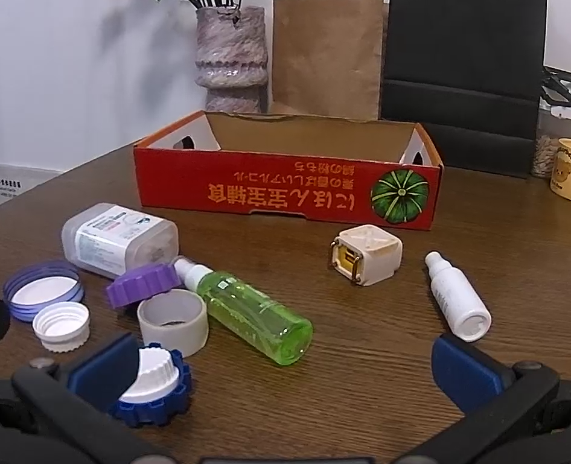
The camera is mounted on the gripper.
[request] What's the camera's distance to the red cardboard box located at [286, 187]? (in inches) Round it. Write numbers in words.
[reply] eighteen inches
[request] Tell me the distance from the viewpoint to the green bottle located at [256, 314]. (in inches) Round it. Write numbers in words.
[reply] eleven inches
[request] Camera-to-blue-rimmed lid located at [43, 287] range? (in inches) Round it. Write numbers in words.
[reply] thirteen inches
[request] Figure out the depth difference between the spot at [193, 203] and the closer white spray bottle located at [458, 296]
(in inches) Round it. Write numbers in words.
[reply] seven inches
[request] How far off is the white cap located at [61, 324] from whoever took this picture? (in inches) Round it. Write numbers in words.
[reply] eleven inches
